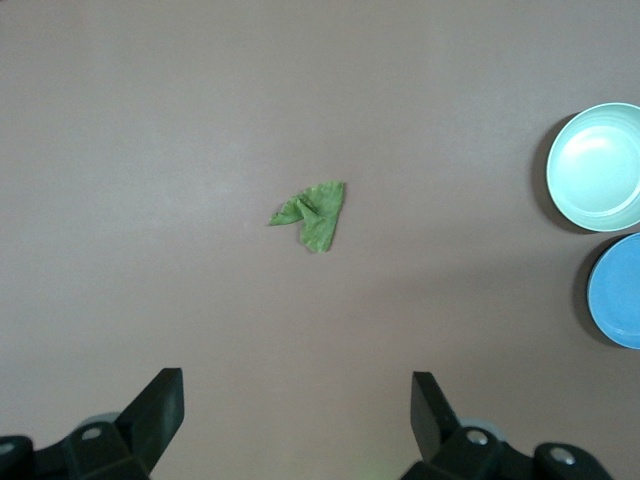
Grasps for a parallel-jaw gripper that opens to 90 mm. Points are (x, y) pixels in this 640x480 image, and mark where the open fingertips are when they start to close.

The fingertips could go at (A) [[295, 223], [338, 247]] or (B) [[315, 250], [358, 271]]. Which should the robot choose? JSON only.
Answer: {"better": "A", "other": "finger_hits_object"}

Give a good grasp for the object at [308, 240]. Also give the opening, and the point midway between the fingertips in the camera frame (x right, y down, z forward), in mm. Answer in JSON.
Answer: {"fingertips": [[300, 223], [339, 226]], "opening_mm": 63, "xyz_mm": [-5, -31, 629]}

